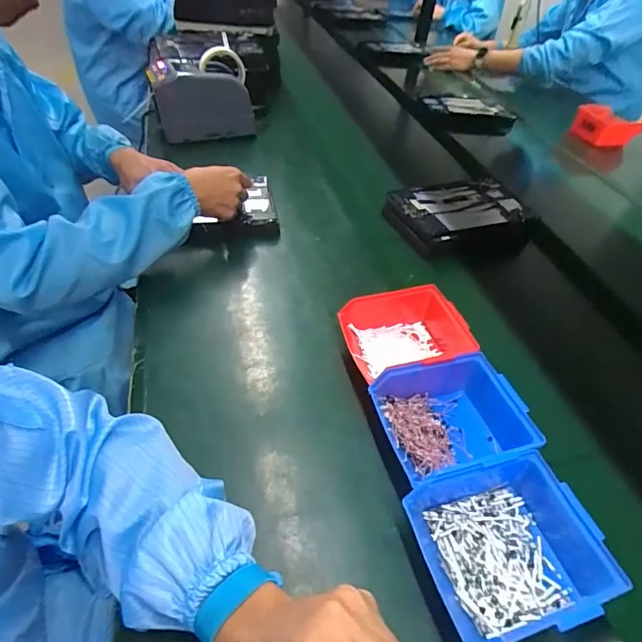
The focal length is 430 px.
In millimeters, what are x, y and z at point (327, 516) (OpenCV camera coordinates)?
(7, 190, 423)

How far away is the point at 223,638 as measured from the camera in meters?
0.268

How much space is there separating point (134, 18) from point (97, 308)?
130.1cm

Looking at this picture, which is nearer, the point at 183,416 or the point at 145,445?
the point at 145,445

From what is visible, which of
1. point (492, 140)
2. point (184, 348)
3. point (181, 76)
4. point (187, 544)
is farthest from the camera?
point (492, 140)

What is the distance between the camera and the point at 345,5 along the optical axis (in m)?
2.281

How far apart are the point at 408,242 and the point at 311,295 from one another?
0.223 meters

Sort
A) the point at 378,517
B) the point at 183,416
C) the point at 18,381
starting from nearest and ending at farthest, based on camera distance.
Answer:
the point at 18,381 → the point at 378,517 → the point at 183,416

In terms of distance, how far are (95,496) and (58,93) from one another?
79.3 cm

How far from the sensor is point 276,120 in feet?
3.499

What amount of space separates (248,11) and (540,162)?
105.4 cm

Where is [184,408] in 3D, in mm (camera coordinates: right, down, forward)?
(-151, 97, 483)

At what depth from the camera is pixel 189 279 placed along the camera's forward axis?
2.171 ft

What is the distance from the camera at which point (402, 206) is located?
2.531 ft

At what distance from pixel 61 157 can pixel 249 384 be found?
1.865 feet

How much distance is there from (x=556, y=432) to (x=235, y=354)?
0.393 metres

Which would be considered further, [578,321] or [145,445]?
[578,321]

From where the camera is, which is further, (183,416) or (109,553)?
(183,416)

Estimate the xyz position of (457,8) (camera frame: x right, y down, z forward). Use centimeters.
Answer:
(63.3, -145.1, 202.1)

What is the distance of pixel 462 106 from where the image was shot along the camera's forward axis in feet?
4.251

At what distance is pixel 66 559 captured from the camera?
0.505 meters

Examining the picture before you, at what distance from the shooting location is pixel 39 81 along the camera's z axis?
2.542 ft

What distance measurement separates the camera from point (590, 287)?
2.476ft
